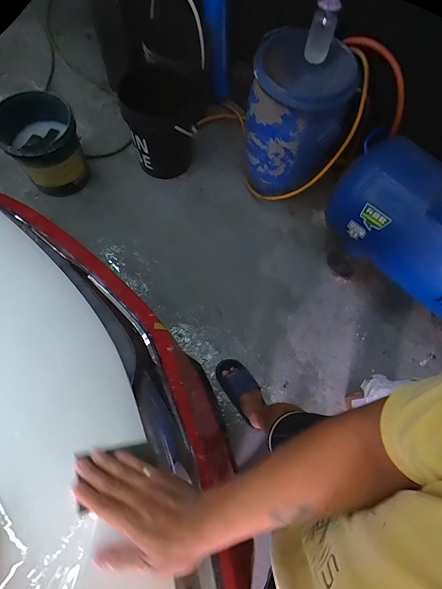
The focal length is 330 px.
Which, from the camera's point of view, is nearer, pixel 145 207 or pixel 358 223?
pixel 358 223

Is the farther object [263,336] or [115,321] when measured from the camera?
[263,336]

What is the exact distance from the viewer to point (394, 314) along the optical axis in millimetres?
1444

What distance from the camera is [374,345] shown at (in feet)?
4.63

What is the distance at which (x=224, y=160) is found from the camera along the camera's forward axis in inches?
69.03

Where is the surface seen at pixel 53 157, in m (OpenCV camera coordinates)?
(-0.746, -0.613, 1.465)

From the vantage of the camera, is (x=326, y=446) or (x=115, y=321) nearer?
(x=326, y=446)

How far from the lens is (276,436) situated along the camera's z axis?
72.4 cm

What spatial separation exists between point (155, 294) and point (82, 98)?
1.43 m

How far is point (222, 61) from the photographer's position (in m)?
1.94

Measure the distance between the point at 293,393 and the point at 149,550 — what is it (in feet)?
3.29

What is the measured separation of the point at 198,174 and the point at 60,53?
1401mm

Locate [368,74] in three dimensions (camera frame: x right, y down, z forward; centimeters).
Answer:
(63.3, -94.3, 141.0)

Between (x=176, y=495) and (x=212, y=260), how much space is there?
1.11 m

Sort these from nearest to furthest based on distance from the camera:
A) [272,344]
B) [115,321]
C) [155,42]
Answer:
[115,321]
[272,344]
[155,42]

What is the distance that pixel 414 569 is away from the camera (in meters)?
0.22

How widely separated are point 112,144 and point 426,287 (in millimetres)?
1663

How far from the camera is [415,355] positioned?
4.646 feet

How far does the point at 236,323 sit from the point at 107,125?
1.33 metres

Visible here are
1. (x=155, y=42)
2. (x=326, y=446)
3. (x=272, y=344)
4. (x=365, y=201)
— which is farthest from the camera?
(x=155, y=42)

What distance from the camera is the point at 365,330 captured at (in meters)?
1.44

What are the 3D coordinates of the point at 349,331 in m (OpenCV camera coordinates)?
(0.562, 0.160, 1.438)

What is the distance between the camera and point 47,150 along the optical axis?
1.44m
